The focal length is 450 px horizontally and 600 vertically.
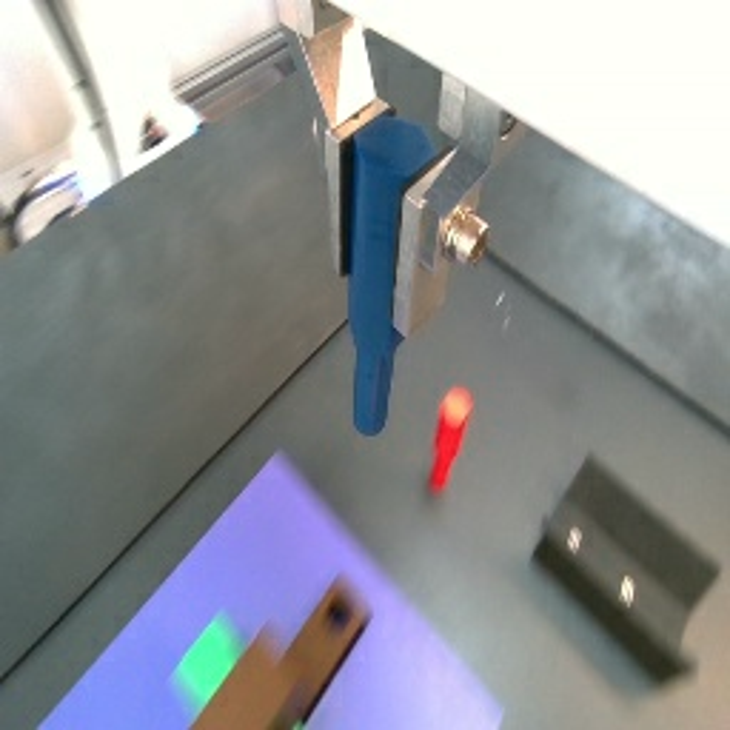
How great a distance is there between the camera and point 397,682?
310mm

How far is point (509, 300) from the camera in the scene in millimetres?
560

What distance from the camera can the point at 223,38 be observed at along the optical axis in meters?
0.887

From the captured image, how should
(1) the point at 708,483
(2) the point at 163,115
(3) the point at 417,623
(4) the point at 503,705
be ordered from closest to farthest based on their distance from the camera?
1. (3) the point at 417,623
2. (4) the point at 503,705
3. (1) the point at 708,483
4. (2) the point at 163,115

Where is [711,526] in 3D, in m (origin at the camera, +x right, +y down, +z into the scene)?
(0.340, 0.114, 0.424)

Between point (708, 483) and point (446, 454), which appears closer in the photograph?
point (446, 454)

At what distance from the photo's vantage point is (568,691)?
357 millimetres

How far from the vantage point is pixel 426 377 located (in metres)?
0.503

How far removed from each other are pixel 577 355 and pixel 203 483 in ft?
1.406

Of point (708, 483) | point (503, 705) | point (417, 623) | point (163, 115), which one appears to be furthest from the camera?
point (163, 115)

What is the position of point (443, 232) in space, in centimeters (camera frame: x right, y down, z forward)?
(2.1, -2.5, 11.0)

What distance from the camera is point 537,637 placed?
1.235ft

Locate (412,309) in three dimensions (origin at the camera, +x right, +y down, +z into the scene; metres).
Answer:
(0.017, -0.013, 0.133)

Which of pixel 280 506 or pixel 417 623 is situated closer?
pixel 417 623

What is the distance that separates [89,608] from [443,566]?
0.311 metres

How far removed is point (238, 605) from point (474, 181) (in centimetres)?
30.6

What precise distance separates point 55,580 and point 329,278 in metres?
0.340

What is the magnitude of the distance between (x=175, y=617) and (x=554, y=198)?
53.0 cm

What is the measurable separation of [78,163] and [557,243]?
575mm

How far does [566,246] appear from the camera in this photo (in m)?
0.544

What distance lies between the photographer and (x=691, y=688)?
36.0cm

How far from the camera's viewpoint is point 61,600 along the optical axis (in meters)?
0.373

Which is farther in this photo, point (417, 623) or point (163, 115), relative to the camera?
point (163, 115)
